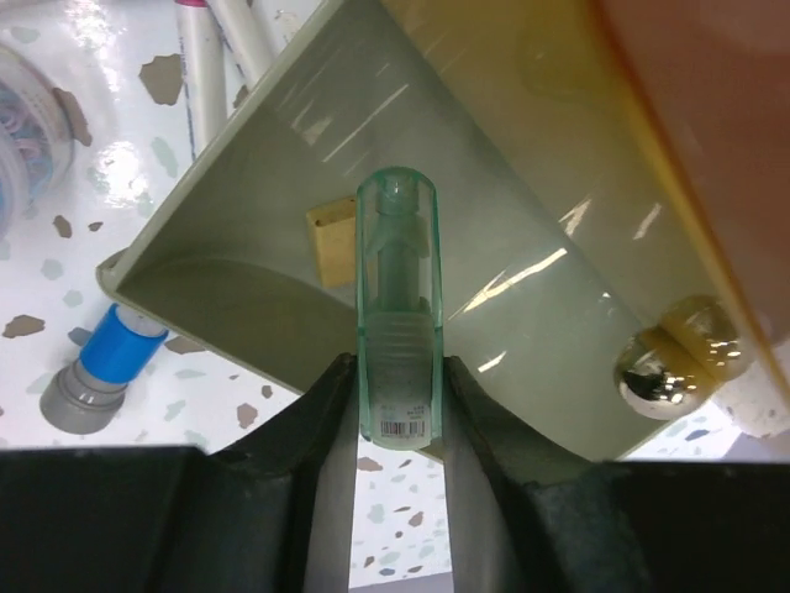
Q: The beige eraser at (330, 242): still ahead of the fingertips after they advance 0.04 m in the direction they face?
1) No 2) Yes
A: 2
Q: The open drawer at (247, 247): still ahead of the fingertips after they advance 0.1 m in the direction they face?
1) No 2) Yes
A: 1
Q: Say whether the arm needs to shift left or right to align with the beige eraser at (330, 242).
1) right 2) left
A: 2
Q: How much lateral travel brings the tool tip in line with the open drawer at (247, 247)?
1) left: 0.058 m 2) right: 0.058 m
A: 1
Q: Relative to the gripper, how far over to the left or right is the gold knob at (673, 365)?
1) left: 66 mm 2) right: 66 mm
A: 2
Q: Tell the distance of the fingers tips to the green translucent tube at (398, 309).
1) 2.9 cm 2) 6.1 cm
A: 1
